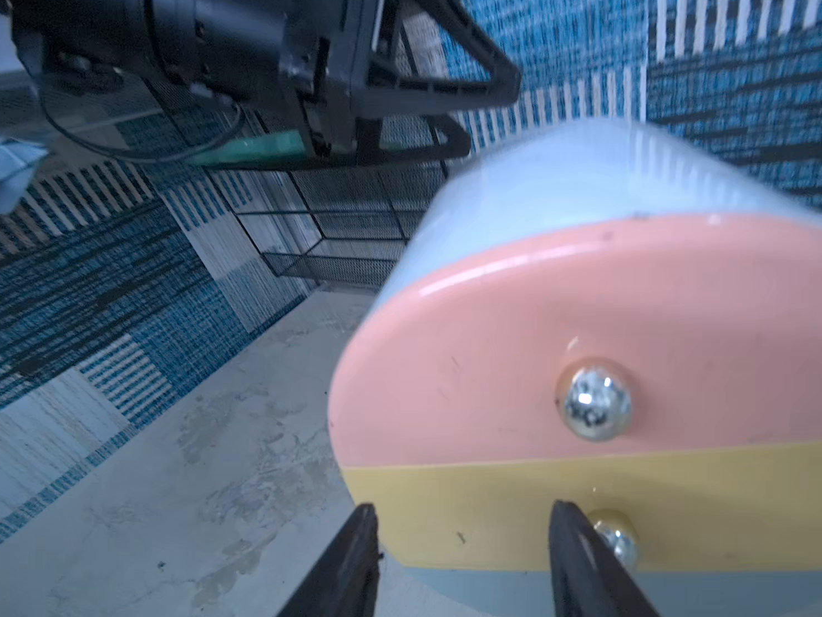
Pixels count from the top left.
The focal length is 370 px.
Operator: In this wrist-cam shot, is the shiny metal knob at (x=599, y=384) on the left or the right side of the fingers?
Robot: Right
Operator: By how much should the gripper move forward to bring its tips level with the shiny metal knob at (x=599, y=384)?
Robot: 12 millimeters
